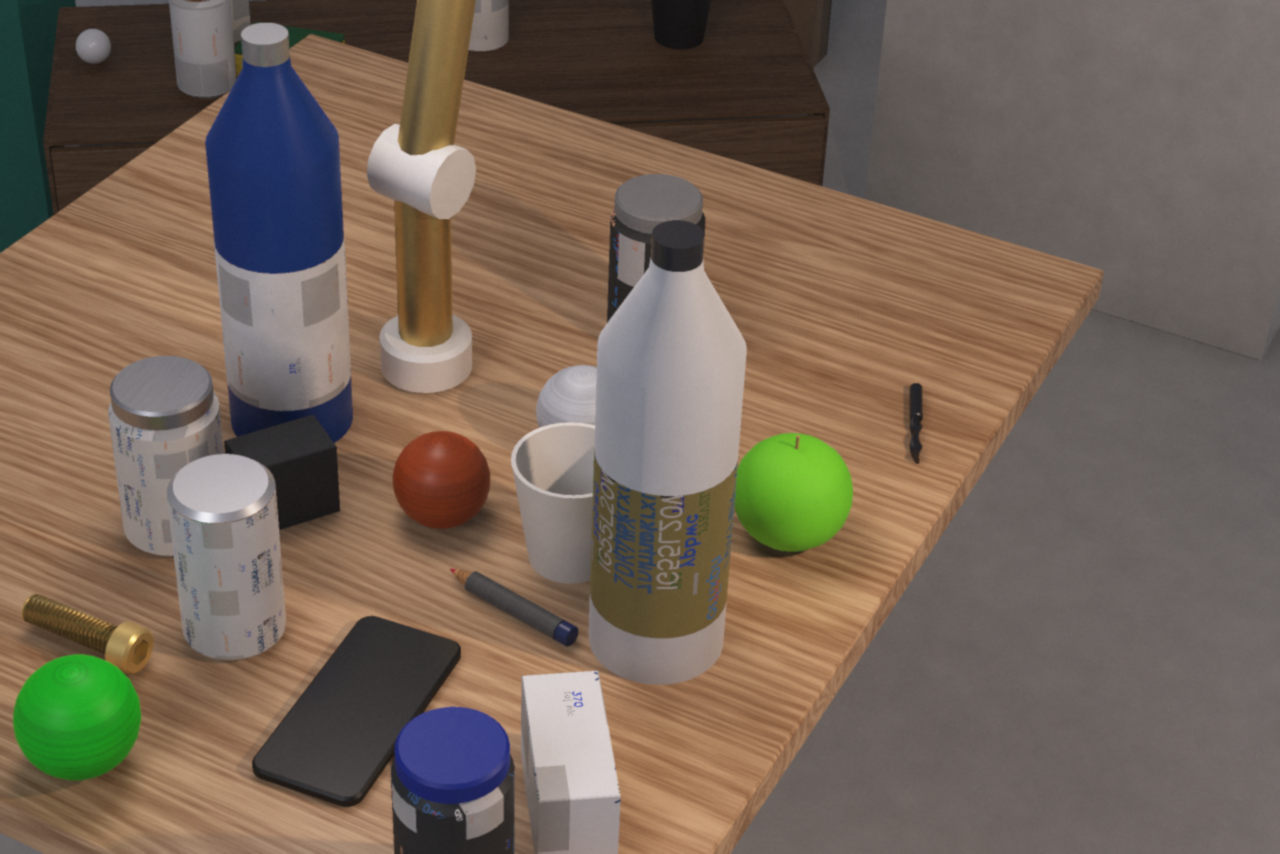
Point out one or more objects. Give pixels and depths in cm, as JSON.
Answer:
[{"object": "phone", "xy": [356, 711], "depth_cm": 140.2}, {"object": "jar", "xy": [453, 785], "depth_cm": 120.4}]

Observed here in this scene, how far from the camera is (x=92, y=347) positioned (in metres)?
1.708

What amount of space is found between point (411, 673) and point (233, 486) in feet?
0.536

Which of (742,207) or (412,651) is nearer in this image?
(412,651)

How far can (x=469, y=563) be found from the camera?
5.014 ft

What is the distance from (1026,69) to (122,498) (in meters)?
1.967

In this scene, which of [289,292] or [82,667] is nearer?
[82,667]

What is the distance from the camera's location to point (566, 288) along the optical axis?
1794 millimetres

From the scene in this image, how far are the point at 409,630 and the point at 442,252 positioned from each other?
30.2 cm

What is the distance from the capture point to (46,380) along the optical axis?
1.673 m

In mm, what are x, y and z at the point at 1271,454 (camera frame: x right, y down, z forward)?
(857, 37, 3077)

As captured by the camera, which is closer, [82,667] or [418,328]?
[82,667]

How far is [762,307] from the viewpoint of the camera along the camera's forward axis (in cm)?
178.3

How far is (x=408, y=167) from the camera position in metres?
1.571

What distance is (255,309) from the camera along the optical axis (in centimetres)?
153.9

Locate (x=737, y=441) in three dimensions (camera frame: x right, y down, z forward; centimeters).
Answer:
(5.9, 0.9, 136.1)

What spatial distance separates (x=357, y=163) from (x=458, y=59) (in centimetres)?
40.4

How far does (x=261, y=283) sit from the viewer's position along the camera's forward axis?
1524mm
